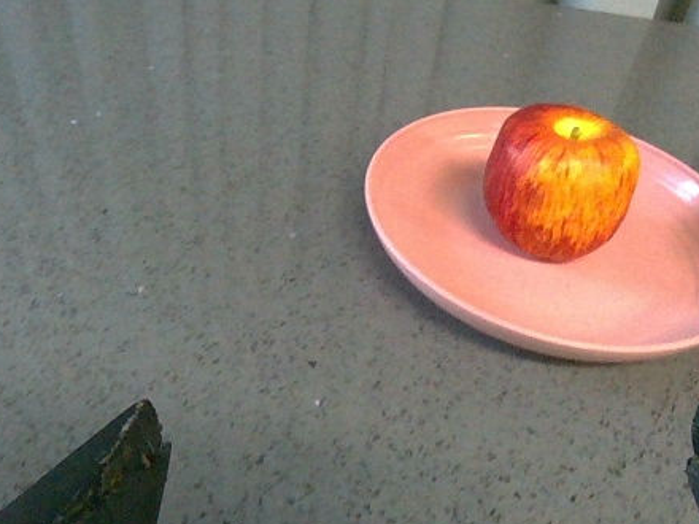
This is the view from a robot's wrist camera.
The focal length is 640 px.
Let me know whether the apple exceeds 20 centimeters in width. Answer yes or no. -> No.
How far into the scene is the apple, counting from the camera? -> ~27.9 centimeters.
